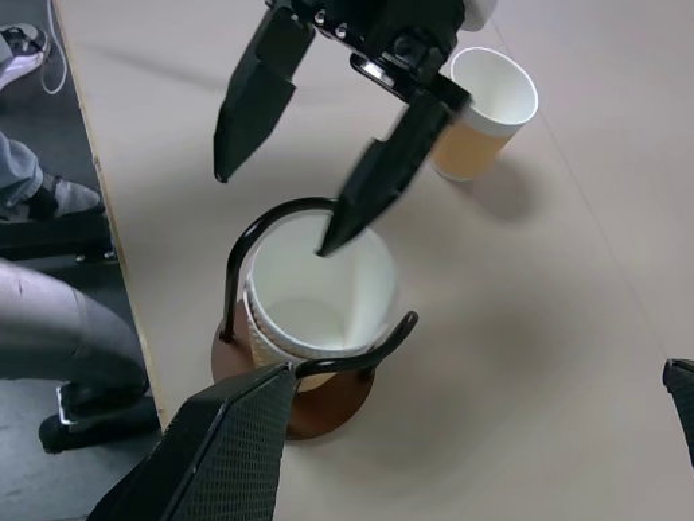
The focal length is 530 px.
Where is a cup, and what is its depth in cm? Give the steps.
Pixel: (503, 90)
Edge pixels: (474, 177), (501, 54)
Apparent span = √((501 − 474)² + (177 − 54)²) = 126 px
Real span ≈ 10.0 cm
Distance from the camera = focal length × real span ÷ apparent span = 530 × 10.0 ÷ 126 = 42.1 cm
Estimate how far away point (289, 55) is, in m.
0.225
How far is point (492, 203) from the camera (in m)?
0.472
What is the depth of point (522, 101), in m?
0.420
